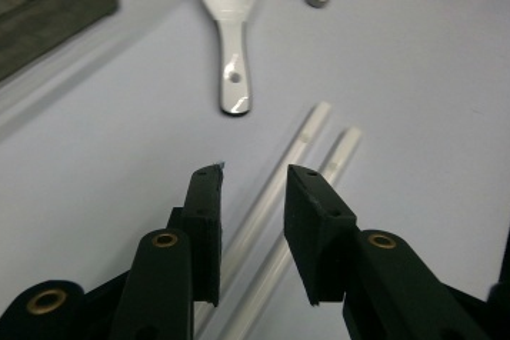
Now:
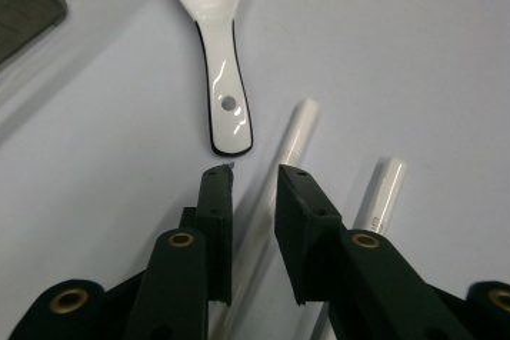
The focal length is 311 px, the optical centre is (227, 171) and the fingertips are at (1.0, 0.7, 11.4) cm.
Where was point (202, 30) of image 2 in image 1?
[219, 27]
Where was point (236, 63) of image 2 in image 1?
[244, 53]
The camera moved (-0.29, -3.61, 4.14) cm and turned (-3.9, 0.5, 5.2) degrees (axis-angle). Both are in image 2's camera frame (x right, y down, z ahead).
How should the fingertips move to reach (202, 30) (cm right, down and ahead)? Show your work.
Match in image 1: (219, 27)
Lens distortion: small
With the camera's turn undone = (219, 27) rotated by (3.9, -0.5, -5.2) degrees = (201, 2)
Parallax in y = 2 − 30 = -28 px
Pixels from centre = 2 − 171 = -169 px
Depth = (focal length × move down − pixels from centre × move ahead) ÷ parallax = (311 × (-3.61) − (-169) × 4.14) ÷ (-28) = (-1122.71 − (-699.66)) ÷ (-28) = -423.05 ÷ (-28) = 15.1 cm
Right of the camera = (x − centre x) × depth ÷ focal length = (202 − 227) × 15.1 ÷ 311 = -1.2 cm
Down from the camera = (y − centre y) × depth ÷ focal length = (30 − 171) × 15.1 ÷ 311 = -6.8 cm
From the fingertips = (right, down, depth) − fingertips = (-1.2, -6.8, 15.1) − (1.0, 0.7, 11.4) = (-2.2, -7.5, 3.7) cm
Between the fingers? no
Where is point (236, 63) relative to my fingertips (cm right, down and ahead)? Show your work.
Match in image 1: (244, 53)
Lens distortion: small
With the camera's turn undone = (244, 53) rotated by (3.9, -0.5, -5.2) degrees = (230, 27)
Parallax in y = 27 − 63 = -36 px
Pixels from centre = 27 − 171 = -144 px
Depth = (focal length × move down − pixels from centre × move ahead) ÷ parallax = (311 × (-3.61) − (-144) × 4.14) ÷ (-36) = (-1122.71 − (-596.16)) ÷ (-36) = -526.55 ÷ (-36) = 14.6 cm
Right of the camera = (x − centre x) × depth ÷ focal length = (236 − 227) × 14.6 ÷ 311 = 0.4 cm
Down from the camera = (y − centre y) × depth ÷ focal length = (63 − 171) × 14.6 ÷ 311 = -5.1 cm
From the fingertips = (right, down, depth) − fingertips = (0.4, -5.1, 14.6) − (1.0, 0.7, 11.4) = (-0.6, -5.8, 3.2) cm
Between the fingers? no
